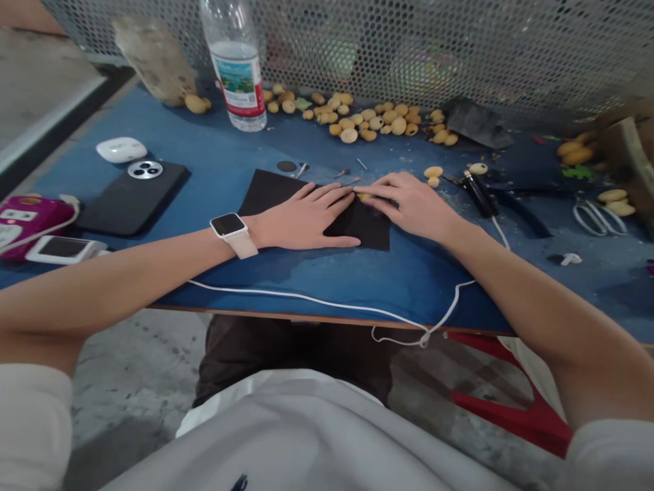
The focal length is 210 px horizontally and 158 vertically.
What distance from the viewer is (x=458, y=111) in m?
0.459

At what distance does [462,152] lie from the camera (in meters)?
0.455

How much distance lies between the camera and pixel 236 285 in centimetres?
25.2

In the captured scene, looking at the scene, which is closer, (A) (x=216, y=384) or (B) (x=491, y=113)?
(A) (x=216, y=384)

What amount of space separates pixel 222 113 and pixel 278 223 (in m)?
0.352

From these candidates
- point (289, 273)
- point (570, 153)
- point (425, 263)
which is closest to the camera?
point (289, 273)

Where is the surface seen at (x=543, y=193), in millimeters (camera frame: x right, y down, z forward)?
(413, -131, 432)

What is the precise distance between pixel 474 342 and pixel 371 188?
1.310 metres

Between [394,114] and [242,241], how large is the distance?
46.1 centimetres

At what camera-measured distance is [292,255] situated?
28.2cm

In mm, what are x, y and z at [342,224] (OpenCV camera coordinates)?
(22, -41, 316)

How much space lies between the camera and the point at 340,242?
289 millimetres

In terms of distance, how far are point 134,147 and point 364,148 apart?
0.378 m

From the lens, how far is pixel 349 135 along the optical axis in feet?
1.299

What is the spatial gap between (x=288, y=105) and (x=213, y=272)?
1.432ft

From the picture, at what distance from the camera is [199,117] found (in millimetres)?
382

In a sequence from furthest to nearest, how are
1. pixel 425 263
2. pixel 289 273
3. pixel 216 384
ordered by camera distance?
pixel 216 384 > pixel 425 263 > pixel 289 273

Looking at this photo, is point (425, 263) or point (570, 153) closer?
point (425, 263)

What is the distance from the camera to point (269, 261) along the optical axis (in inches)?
10.71

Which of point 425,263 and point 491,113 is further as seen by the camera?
point 491,113

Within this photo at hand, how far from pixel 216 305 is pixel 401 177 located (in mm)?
332

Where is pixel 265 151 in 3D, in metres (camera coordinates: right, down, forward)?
(-0.109, -0.217, 0.371)

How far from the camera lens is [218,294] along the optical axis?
248 millimetres
